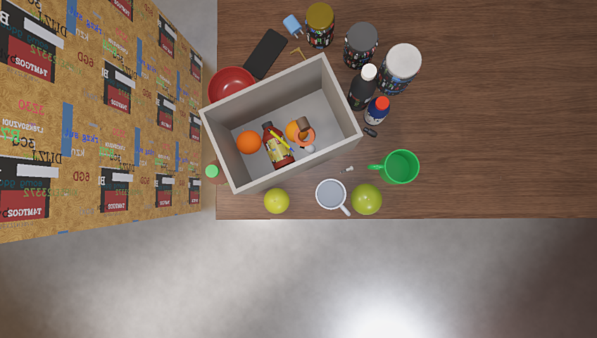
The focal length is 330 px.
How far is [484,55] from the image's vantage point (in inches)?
35.74

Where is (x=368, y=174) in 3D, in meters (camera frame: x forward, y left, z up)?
(0.908, -0.191, -0.014)

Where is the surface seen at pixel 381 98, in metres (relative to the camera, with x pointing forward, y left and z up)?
(0.776, -0.193, 0.163)

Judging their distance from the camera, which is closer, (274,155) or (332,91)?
(332,91)

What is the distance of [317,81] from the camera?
2.802 ft

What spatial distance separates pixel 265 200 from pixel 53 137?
19.16 inches

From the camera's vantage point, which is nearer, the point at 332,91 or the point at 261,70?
the point at 332,91

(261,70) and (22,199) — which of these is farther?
(261,70)

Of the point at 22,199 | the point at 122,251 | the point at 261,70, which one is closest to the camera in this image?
the point at 22,199

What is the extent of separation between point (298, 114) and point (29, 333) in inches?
66.90

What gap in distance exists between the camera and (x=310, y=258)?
150.5 centimetres

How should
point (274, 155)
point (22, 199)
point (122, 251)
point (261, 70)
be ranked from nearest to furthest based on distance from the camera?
1. point (22, 199)
2. point (274, 155)
3. point (261, 70)
4. point (122, 251)

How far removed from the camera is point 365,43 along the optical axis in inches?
31.76

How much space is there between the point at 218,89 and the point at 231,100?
24.0 centimetres

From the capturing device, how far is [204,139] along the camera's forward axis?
157.8cm

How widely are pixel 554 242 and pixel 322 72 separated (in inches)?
52.94

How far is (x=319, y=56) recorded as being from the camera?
715 mm

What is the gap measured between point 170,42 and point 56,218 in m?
0.809

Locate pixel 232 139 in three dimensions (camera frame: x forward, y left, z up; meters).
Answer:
(0.917, 0.181, 0.082)

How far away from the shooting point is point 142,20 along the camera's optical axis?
3.502ft

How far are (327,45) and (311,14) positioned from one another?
11.7 cm

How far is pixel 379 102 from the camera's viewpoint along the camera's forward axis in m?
0.776

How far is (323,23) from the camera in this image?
2.708 ft
